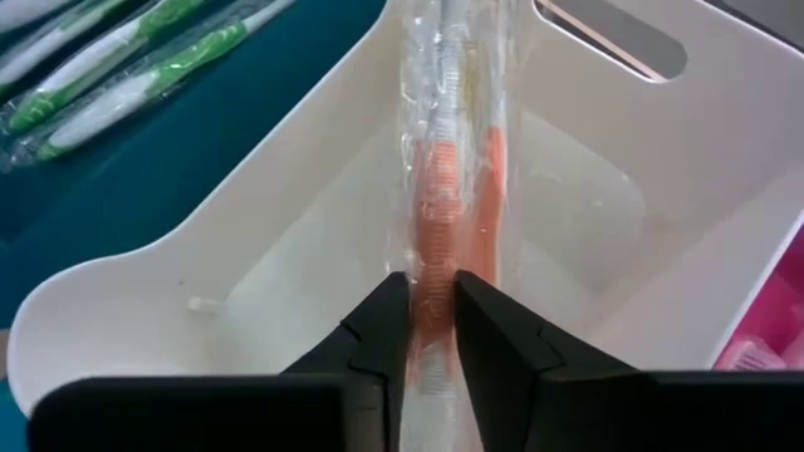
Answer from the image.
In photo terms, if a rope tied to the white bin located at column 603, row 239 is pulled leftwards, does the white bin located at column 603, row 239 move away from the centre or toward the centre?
toward the centre
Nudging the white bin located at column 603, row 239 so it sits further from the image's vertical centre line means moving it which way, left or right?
right
